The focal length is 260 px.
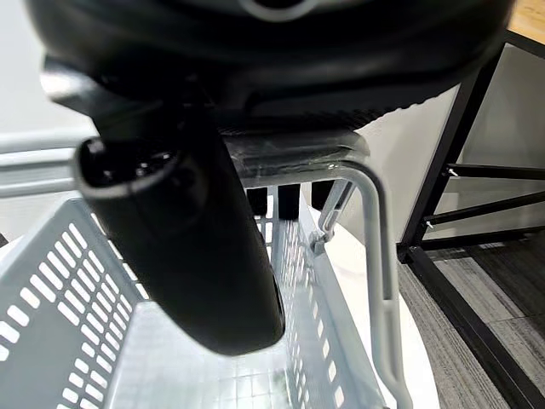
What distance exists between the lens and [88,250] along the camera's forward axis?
0.305 meters

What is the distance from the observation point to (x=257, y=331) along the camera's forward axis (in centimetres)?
7.7

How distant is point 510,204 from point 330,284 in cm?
96.3

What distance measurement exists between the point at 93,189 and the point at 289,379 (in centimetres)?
34.0

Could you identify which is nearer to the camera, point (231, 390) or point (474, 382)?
point (231, 390)

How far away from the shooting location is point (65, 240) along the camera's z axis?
27.9 cm

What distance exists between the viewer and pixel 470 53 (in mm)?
56

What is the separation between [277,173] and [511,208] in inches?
42.34

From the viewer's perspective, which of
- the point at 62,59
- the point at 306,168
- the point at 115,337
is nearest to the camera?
the point at 62,59

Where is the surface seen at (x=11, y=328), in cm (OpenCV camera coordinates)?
(-21.9, 9.7, 21.1)

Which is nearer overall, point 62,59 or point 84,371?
point 62,59

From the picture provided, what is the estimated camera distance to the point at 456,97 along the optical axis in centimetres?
64.2

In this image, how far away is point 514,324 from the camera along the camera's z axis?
0.757 meters

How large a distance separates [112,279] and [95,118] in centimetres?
35.6

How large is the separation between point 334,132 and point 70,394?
0.351m

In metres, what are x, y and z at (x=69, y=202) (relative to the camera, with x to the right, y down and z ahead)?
(-0.232, -0.012, 0.295)

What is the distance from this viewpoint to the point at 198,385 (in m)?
0.321

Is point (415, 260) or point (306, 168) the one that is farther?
point (415, 260)

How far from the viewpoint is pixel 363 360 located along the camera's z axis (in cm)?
15.3

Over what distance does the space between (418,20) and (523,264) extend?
4.056 feet

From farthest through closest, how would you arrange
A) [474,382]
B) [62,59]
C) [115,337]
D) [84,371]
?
[474,382], [115,337], [84,371], [62,59]

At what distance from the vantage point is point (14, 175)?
0.121 meters

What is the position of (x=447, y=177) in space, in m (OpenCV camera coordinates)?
(0.511, -0.102, 0.747)
